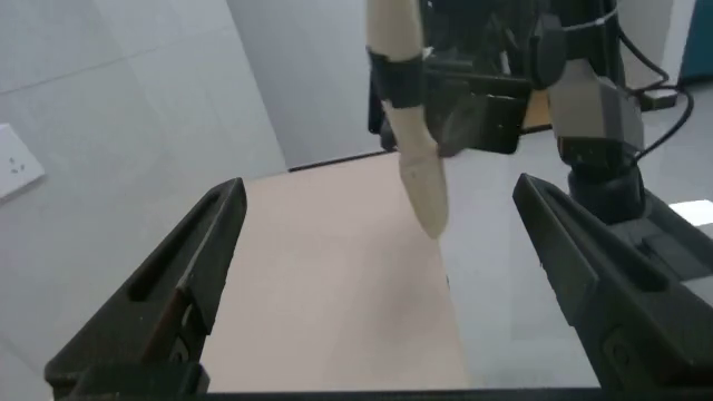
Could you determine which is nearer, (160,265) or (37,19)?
(160,265)

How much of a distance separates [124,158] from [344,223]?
0.457 meters

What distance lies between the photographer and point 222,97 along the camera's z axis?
1.164m

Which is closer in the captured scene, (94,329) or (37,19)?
(94,329)

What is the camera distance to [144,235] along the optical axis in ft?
2.407

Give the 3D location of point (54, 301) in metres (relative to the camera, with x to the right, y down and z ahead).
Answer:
(-0.440, 0.143, 0.526)

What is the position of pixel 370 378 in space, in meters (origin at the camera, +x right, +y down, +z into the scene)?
(0.019, 0.208, 0.431)

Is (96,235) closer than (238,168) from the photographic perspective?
Yes

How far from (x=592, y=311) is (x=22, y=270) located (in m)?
0.656

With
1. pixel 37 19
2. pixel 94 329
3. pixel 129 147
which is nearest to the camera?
pixel 94 329

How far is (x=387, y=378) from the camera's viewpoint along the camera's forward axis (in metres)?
0.426

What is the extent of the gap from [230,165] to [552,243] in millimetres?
1164

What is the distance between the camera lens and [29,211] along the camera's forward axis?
0.513 meters

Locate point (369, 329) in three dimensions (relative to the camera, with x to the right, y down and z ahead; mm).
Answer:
(20, 172, 498)

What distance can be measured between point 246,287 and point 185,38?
74.9cm

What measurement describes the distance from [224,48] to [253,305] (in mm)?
975

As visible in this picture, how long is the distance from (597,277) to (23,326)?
2.150ft

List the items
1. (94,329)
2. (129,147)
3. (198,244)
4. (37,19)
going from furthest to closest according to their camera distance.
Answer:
(129,147), (37,19), (198,244), (94,329)

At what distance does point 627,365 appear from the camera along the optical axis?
7.5 cm

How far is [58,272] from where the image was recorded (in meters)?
0.541

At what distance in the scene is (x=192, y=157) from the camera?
0.958m

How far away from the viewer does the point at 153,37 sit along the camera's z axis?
83.5cm

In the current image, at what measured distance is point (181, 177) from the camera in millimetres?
893
